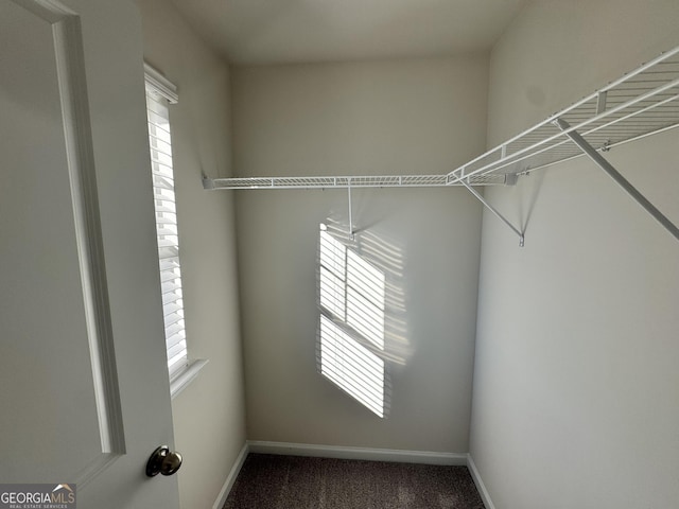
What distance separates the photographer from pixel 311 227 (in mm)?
2004

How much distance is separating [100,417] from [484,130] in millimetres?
2040

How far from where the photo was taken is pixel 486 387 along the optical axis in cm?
185

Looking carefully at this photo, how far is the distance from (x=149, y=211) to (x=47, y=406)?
396 millimetres

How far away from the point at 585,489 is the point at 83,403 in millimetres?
1390

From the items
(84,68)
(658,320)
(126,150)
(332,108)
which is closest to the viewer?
(84,68)

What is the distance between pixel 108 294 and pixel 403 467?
7.09 feet

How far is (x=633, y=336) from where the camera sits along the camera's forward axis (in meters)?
0.85

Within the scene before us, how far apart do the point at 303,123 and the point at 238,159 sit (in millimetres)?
456

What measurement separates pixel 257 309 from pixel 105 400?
1533 millimetres

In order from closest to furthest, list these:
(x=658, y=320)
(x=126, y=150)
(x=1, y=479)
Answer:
(x=1, y=479) → (x=126, y=150) → (x=658, y=320)

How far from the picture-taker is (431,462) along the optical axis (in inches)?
83.6

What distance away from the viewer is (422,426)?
2.11 m

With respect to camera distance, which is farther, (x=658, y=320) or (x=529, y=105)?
(x=529, y=105)

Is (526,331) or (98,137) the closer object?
(98,137)

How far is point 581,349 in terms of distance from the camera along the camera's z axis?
105cm

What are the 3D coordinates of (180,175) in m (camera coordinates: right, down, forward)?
(-0.71, -0.35, 1.45)

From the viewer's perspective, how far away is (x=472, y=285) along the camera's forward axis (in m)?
1.98

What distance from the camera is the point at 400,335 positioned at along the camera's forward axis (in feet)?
6.66

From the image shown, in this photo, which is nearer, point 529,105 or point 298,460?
point 529,105

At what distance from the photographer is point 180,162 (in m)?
1.45

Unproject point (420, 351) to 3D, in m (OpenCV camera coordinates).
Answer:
(0.51, 0.61, 2.04)

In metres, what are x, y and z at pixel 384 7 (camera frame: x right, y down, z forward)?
(0.20, -1.07, 1.42)
